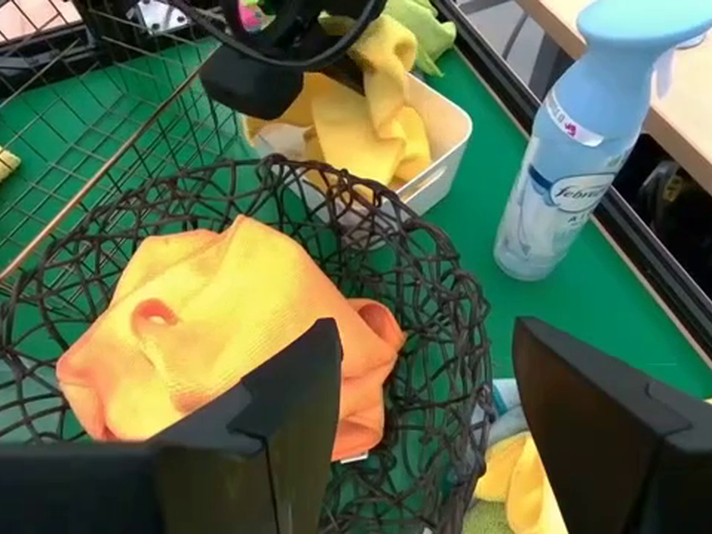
Which sits in front relative to the camera, the point at <42, 214> or the point at <625, 429>?
[a] the point at <42, 214>
[b] the point at <625, 429>
b
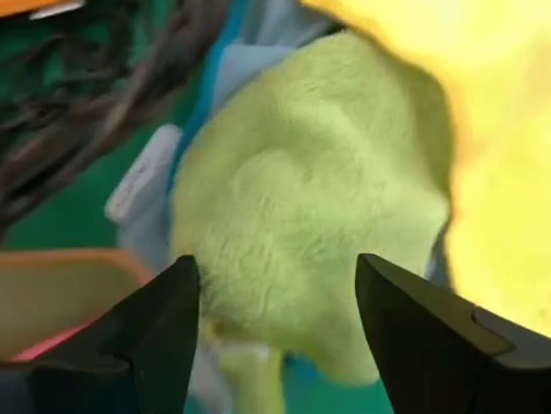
Which sits in front relative to the camera, the pale green towel at <300, 199> or the big yellow towel at <517, 149>?
[a] the big yellow towel
[b] the pale green towel
b
